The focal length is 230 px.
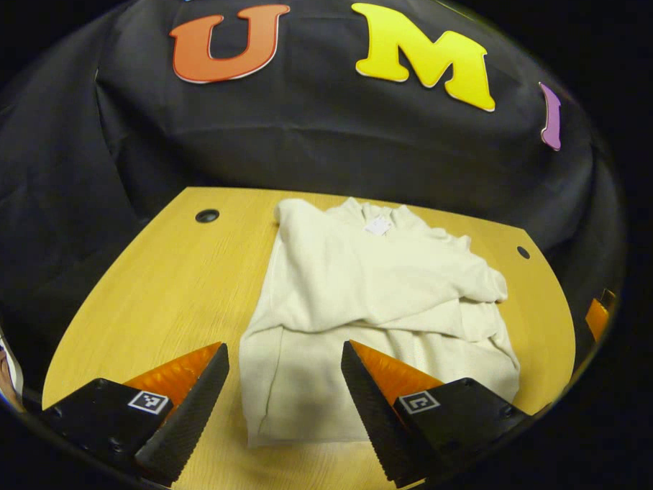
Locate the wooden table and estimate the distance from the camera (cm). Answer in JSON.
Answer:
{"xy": [177, 291], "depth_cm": 30.9}

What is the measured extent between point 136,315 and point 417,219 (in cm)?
57.5

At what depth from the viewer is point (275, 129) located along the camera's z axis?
422 millimetres

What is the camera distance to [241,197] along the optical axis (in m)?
0.506

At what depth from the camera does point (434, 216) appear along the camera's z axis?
1.713 feet

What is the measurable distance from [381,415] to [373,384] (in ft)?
0.069

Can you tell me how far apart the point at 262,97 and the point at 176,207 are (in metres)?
0.359

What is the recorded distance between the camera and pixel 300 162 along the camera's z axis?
476mm

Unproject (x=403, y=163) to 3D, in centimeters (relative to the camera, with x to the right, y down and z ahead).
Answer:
(17.5, -20.2, 46.2)

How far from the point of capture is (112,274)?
1.003 ft

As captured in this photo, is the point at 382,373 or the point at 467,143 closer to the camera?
the point at 382,373

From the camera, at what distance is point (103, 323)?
0.227m

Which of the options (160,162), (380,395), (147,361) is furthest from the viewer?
(160,162)

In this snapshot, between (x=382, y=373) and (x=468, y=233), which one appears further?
(x=468, y=233)

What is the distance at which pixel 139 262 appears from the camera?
1.119 feet

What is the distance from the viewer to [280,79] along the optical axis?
1.132 feet

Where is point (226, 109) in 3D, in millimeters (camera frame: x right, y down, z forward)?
(-201, -342, 383)

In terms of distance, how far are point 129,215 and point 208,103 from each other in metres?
0.520

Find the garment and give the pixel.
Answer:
(371, 313)
